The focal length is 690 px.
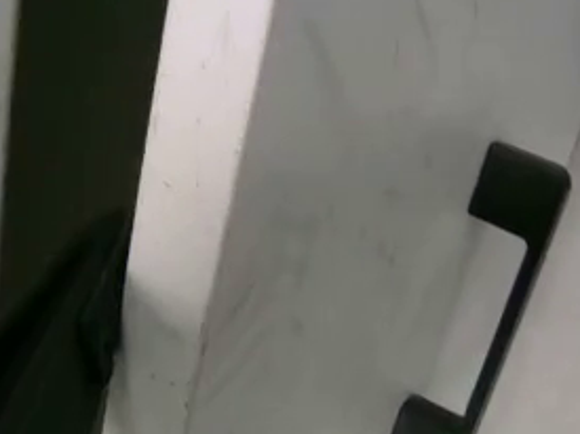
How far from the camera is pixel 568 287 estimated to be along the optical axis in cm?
56.6

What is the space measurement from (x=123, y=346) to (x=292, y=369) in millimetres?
35

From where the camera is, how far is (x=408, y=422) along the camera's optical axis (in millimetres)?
201

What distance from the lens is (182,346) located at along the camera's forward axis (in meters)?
0.103

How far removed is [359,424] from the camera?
6.91 inches

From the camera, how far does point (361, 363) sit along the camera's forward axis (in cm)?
16.1

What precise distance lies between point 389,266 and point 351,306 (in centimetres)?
1.5

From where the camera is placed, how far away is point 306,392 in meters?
0.141

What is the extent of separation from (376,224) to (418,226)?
0.024 meters

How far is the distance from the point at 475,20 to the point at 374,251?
54 millimetres

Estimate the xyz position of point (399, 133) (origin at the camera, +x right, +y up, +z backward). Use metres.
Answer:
(0.021, 0.016, -0.134)

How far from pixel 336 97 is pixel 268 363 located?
4.7 centimetres

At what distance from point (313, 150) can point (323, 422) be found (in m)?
0.074

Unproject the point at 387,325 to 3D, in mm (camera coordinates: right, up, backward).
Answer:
(24, -27, -165)

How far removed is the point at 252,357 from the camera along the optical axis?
0.115 meters

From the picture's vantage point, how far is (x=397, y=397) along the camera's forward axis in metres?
0.197

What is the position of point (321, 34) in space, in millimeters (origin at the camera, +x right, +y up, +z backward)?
(5, 26, -102)

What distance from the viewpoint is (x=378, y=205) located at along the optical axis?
0.137m
